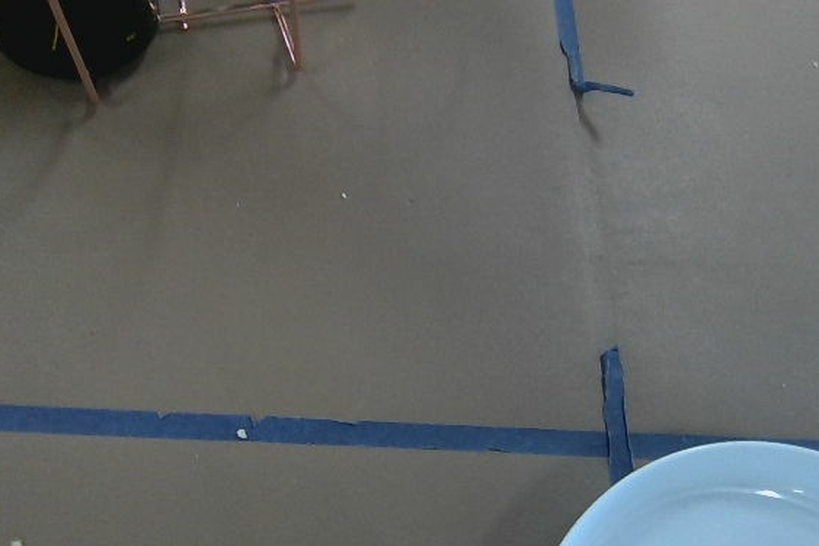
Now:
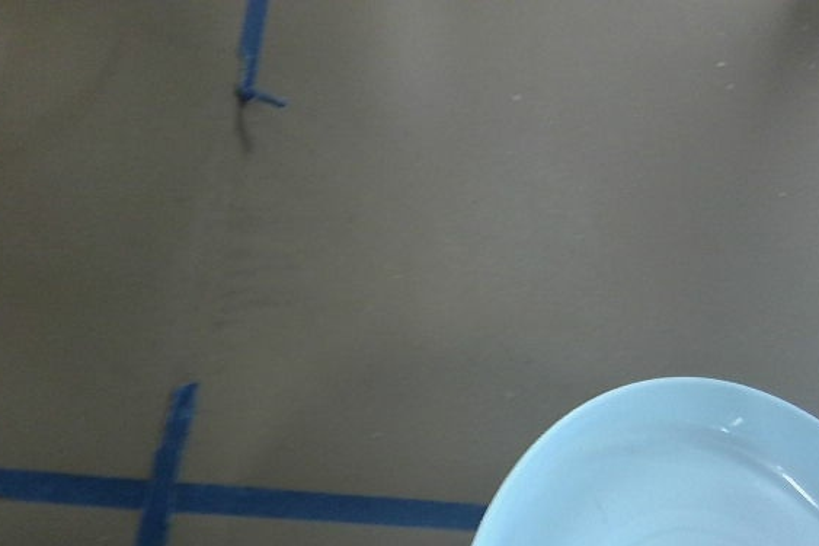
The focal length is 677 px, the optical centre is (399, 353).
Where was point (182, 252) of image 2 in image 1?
[571, 234]
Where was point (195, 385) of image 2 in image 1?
[616, 349]
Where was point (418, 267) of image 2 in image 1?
[769, 229]
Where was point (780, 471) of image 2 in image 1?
out of view
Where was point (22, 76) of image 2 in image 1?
[398, 92]
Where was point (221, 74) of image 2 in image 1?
[555, 72]
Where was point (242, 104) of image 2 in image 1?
[579, 96]
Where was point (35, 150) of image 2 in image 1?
[429, 156]
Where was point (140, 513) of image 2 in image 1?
[607, 459]
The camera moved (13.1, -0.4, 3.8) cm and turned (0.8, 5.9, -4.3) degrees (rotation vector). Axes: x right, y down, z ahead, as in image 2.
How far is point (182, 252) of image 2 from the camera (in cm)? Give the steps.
Same point in image 1: (571, 234)
Lens distortion: small
Corrected for the turn = (571, 234) rotated by (-0.8, -5.9, 4.3) degrees = (506, 256)
Disparity in x = 506 − 182 = 324 px
Pixels from centre = 506 − 399 = 107 px
Depth = (focal length × move right − pixels from centre × move ahead) ÷ disparity = (677 × 13.1 − 107 × 3.8) ÷ 324 = (8868.7 − 406.6) ÷ 324 = 8462.1 ÷ 324 = 26.1 cm
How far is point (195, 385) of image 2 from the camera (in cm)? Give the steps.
Same point in image 1: (616, 349)
Lens distortion: small
Corrected for the turn = (616, 349) rotated by (-0.8, -5.9, 4.3) degrees = (541, 372)
Disparity in x = 541 − 195 = 346 px
Pixels from centre = 541 − 399 = 142 px
Depth = (focal length × move right − pixels from centre × move ahead) ÷ disparity = (677 × 13.1 − 142 × 3.8) ÷ 346 = (8868.7 − 539.6) ÷ 346 = 8329.1 ÷ 346 = 24.1 cm
